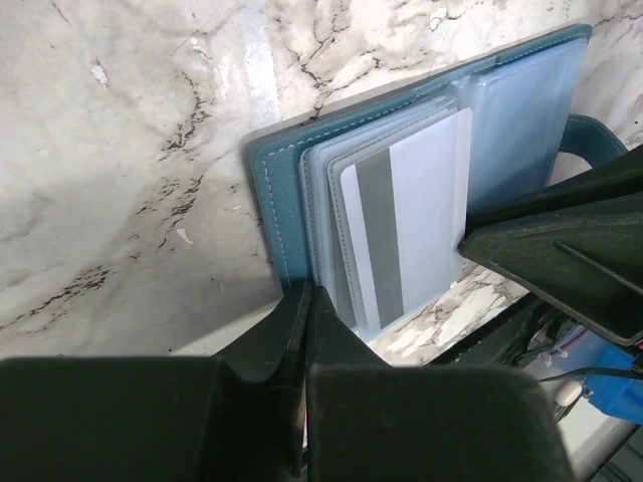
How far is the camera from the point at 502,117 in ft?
0.505

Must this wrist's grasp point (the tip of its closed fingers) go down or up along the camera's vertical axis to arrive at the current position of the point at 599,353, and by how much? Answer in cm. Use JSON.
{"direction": "down", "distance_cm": 16.3}

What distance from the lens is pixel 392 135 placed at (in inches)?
4.82

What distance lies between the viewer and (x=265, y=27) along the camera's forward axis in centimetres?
9.6

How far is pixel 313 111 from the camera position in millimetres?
116

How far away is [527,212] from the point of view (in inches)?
6.69

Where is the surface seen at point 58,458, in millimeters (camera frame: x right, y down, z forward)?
(-20, 16, 30)

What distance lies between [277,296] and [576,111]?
0.597ft

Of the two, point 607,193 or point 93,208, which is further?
point 607,193

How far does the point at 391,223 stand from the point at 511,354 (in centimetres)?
30.2

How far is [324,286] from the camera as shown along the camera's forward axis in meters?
0.143

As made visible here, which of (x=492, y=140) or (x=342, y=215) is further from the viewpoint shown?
(x=492, y=140)

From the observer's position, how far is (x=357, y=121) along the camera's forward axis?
11.9 centimetres

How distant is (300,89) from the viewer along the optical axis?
0.110m

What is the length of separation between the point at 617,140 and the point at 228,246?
0.665 ft

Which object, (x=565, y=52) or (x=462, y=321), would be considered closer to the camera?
(x=565, y=52)

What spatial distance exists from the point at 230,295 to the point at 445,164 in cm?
8.9

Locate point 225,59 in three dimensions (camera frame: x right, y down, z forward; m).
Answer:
(-0.024, -0.045, 0.094)

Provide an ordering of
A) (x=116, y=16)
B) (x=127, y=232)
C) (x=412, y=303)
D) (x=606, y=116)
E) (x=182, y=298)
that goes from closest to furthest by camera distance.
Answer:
1. (x=116, y=16)
2. (x=127, y=232)
3. (x=182, y=298)
4. (x=412, y=303)
5. (x=606, y=116)

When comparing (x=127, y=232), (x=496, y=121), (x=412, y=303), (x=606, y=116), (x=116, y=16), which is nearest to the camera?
(x=116, y=16)

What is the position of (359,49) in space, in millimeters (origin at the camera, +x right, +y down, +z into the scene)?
(10, -57, 113)

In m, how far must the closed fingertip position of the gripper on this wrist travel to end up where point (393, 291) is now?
0.039

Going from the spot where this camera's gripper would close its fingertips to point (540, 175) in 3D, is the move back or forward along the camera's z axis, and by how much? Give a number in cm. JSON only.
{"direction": "forward", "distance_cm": 4.4}

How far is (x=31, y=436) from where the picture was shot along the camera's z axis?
0.031m

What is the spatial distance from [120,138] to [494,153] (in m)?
0.140

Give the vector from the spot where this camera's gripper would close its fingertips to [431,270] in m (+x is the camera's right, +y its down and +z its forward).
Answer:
(0.054, -0.008, 0.024)
